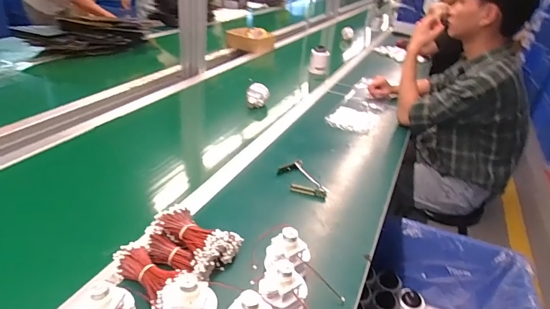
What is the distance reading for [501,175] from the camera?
1276 millimetres

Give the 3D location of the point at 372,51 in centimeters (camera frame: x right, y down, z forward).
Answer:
(60.0, -63.4, 224.6)

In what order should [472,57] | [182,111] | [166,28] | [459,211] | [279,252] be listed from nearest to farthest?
[279,252] < [472,57] < [459,211] < [182,111] < [166,28]

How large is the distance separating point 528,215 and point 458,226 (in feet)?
3.829

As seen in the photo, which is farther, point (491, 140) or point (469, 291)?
point (491, 140)

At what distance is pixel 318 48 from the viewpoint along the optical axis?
1678 millimetres

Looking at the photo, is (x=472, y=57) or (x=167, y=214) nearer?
(x=167, y=214)

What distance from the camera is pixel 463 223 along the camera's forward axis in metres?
1.555

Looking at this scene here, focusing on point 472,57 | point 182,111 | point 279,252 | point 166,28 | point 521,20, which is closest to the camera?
point 279,252

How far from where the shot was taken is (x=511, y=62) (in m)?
1.119

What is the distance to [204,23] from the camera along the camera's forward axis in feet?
4.509

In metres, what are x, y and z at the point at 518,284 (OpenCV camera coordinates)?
(0.623, 0.334, 0.937)

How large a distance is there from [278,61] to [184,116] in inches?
50.04

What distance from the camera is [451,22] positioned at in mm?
1225

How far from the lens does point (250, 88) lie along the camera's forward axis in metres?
1.242

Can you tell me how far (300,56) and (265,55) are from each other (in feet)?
2.432

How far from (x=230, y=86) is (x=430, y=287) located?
1314mm

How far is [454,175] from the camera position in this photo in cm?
130.9

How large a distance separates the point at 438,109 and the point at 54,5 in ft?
7.715

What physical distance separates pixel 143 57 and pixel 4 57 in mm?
599

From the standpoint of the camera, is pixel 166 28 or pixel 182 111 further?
pixel 166 28

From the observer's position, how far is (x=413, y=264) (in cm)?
110.9

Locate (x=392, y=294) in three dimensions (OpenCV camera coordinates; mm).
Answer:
(340, 406, 1060)
